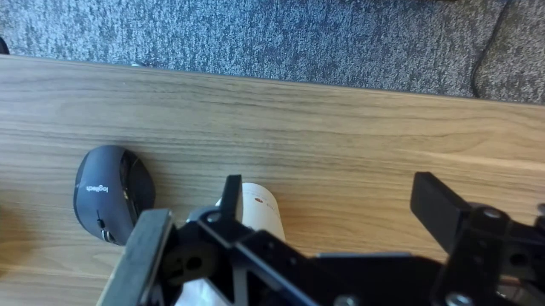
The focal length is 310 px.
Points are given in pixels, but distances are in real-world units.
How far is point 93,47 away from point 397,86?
3.303 ft

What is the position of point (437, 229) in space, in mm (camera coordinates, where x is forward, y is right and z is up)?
(139, 74, -34)

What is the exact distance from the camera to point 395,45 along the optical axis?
98.1cm

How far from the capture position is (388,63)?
3.271 ft

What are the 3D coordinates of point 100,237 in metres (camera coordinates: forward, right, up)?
(0.299, -0.164, -0.082)

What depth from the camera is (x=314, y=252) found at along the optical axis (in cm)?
31.8

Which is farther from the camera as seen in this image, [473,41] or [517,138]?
[473,41]

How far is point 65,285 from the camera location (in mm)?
347

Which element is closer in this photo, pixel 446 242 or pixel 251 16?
pixel 446 242

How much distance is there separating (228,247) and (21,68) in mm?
311

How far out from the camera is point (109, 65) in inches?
11.25

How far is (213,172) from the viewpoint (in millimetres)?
305

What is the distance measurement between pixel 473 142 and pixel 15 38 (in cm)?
133.4

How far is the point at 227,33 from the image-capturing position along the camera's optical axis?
993mm

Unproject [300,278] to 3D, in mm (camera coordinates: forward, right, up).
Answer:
(78, 7, -32)

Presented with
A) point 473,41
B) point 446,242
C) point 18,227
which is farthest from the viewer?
point 473,41

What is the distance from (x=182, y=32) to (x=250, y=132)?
0.840 meters

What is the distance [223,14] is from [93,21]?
1.392ft

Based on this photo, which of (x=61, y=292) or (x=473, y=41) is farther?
(x=473, y=41)

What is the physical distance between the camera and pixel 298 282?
7.7cm

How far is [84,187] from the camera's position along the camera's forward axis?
274 mm

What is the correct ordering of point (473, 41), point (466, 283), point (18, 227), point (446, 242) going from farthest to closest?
point (473, 41) > point (18, 227) > point (446, 242) > point (466, 283)

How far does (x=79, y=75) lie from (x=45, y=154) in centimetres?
9.1
